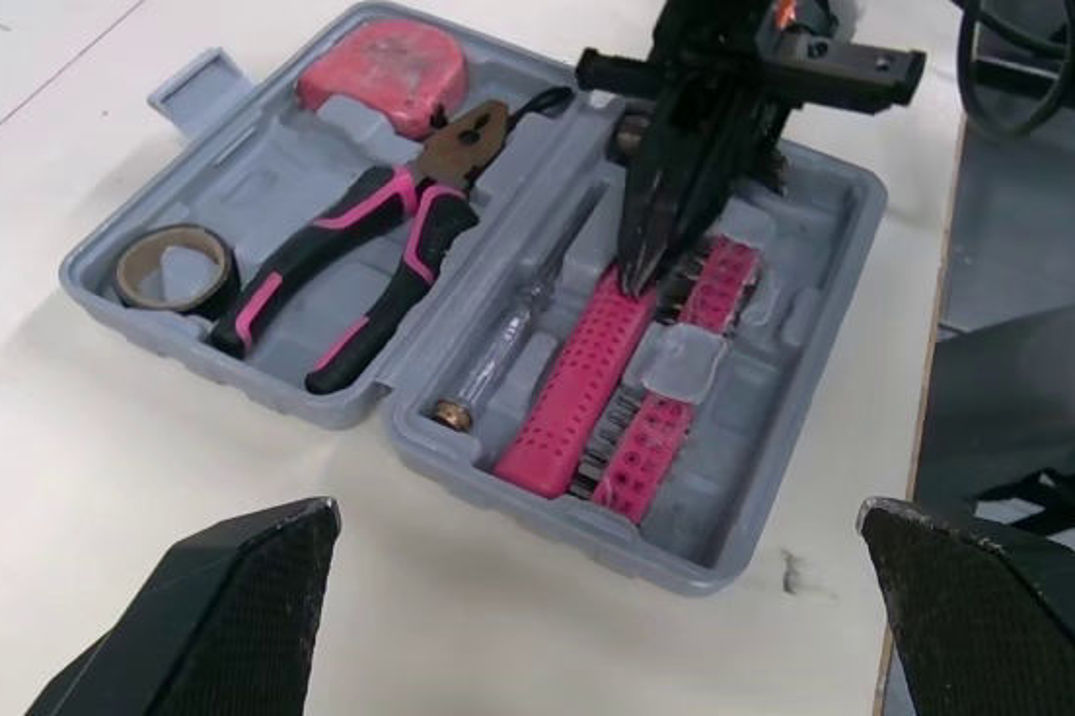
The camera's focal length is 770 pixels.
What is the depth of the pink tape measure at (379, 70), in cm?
32.5
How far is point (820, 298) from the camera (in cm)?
28.2
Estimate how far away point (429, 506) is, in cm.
24.1
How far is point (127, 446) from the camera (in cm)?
24.3
